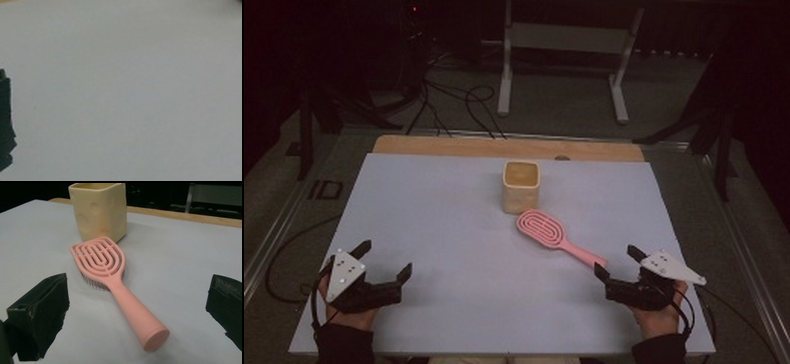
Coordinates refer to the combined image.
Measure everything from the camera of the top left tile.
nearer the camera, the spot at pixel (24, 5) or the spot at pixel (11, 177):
the spot at pixel (11, 177)
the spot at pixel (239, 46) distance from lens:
29.8 cm
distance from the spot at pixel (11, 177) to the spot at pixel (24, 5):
24.7 cm
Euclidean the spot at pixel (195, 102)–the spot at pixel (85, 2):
21.0 cm
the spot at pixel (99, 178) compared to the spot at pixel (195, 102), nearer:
the spot at pixel (99, 178)
